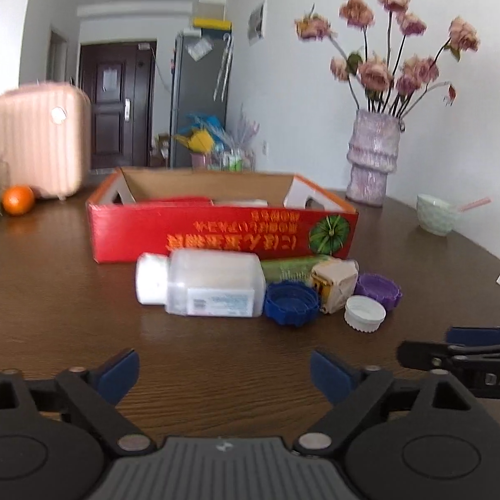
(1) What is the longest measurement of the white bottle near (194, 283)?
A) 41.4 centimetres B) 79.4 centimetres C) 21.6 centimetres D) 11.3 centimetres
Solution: D
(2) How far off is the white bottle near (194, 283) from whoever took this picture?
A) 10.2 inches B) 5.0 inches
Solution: A
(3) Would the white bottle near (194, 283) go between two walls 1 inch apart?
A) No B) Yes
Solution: A
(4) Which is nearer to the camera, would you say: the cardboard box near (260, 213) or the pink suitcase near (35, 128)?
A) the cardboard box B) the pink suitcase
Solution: A
